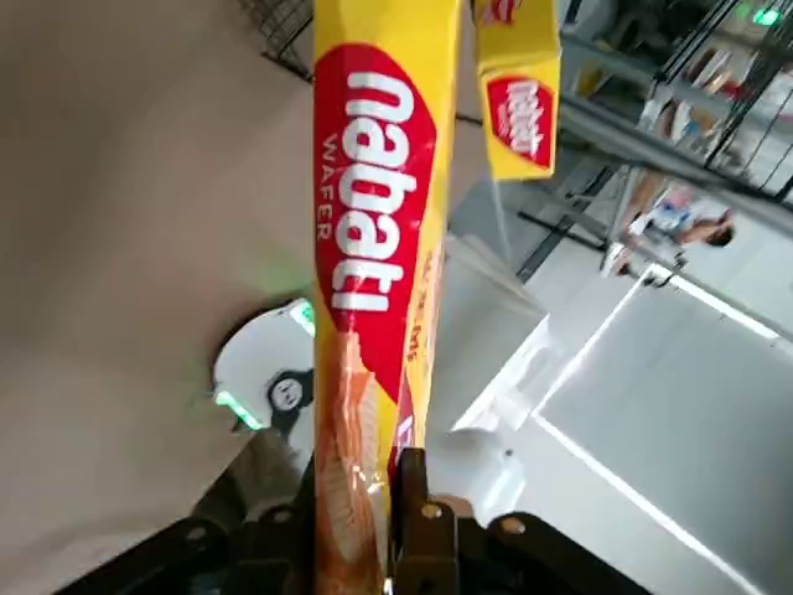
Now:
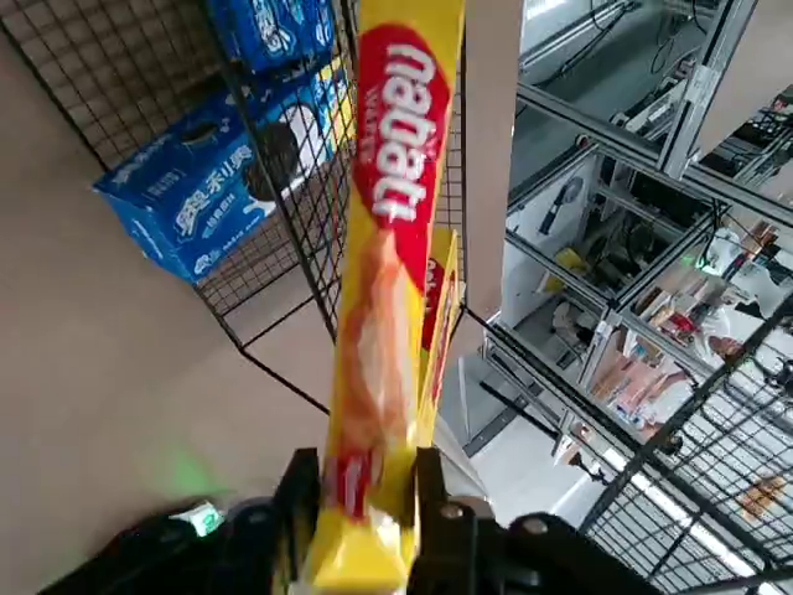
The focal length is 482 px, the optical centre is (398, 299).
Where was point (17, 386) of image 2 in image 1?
[104, 148]
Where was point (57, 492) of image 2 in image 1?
[170, 280]
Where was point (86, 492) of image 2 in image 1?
[194, 281]
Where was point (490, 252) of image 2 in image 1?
out of view
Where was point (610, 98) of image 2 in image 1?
out of view
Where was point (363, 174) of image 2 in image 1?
moved
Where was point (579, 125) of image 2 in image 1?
out of view
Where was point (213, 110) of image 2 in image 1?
out of view
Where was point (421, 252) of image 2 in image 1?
moved
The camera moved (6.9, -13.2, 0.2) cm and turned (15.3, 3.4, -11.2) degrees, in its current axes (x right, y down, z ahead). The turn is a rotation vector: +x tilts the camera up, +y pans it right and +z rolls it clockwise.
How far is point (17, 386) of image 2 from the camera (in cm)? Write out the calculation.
Same point in image 1: (104, 148)
Lens distortion: small
Without the rotation = (104, 148) rotated by (-15.3, -3.4, 11.2) degrees = (105, 223)
Parallax in y = 223 - 386 = -163 px
Pixels from centre = 223 - 299 = -76 px
Depth = (focal length · move down - pixels from centre · move ahead) / parallax = (482 · (-13.2) - (-76) · 0.2) / (-163) = (-6362.4 - (-15.2)) / (-163) = -6347.2 / (-163) = 38.9 cm
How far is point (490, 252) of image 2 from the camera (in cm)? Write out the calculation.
Same point in image 1: out of view, so can't triangulate
Depth ≈ 75.8 cm
